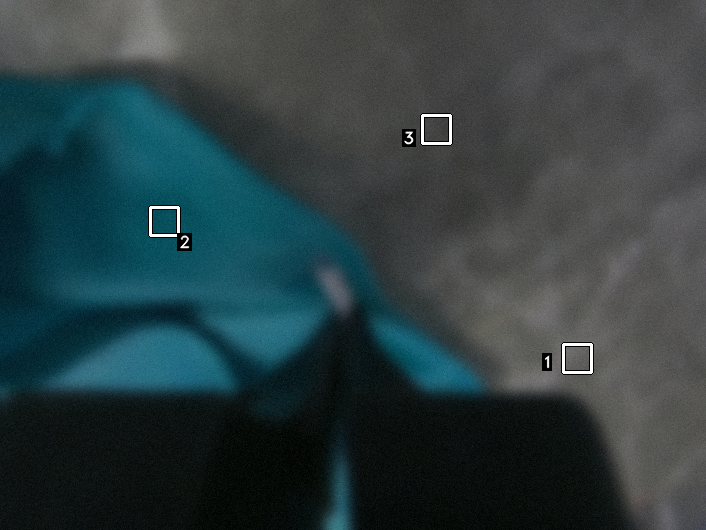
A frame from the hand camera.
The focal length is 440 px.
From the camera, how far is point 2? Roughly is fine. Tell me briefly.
In camera coordinates, point 2 has a depth of 11 centimeters.
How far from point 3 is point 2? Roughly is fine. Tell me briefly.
distance from point 2 to point 3 is roughly 8 centimeters
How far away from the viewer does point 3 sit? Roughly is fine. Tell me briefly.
Point 3 appears at a camera distance of 11 centimeters.
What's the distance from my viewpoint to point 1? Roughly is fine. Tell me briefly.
Looking through the camera, point 1 is about 18 centimeters away.
